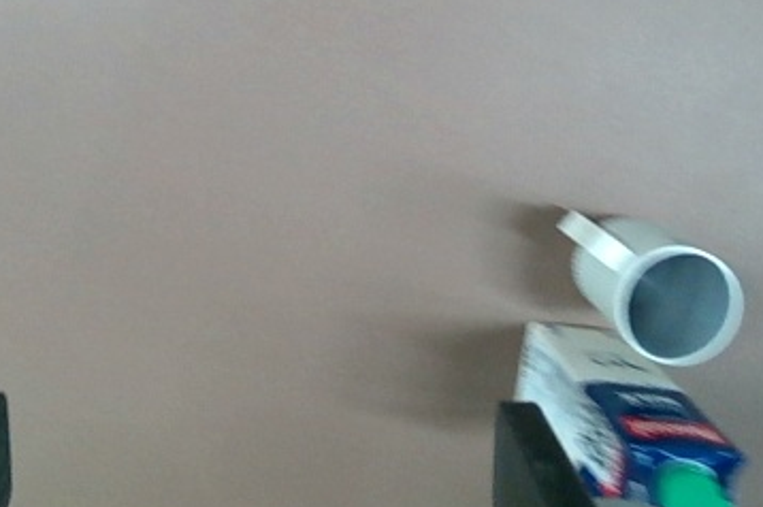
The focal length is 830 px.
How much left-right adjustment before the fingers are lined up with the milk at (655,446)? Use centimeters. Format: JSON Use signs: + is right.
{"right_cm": 20.8}
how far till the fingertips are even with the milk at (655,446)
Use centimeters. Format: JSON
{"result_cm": 29.0}
